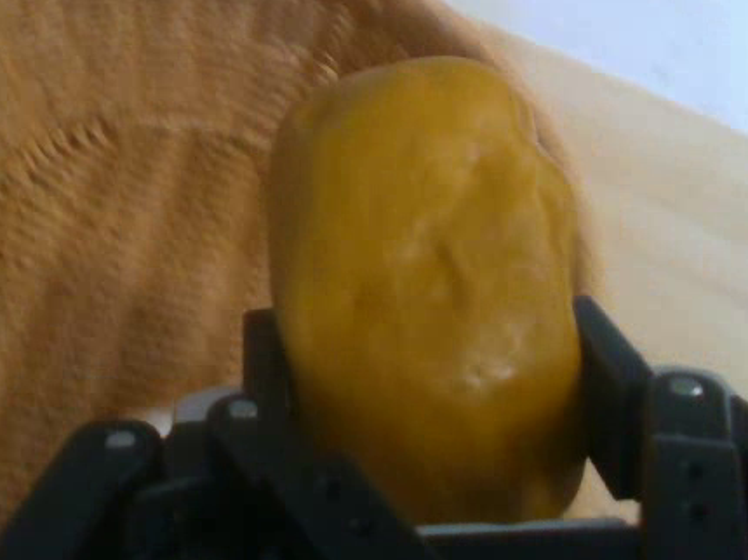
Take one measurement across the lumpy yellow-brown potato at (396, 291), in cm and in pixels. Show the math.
Actual span ≈ 4.6 cm
Endpoints: (273, 295), (575, 286)
Span in the image = √((575 − 273)² + (295 − 286)²) = 302 px
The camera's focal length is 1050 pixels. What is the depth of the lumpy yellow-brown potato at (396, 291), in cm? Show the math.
Distance = focal length × actual span / span in the image = 1050 × 4.6 / 302 = 16.0 cm
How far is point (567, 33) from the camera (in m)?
0.426
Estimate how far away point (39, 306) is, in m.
0.355
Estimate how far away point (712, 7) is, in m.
0.436
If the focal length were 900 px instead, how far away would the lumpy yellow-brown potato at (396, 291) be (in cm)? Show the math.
Distance = focal length × actual span / span in the image = 900 × 4.6 / 302 = 13.7 cm
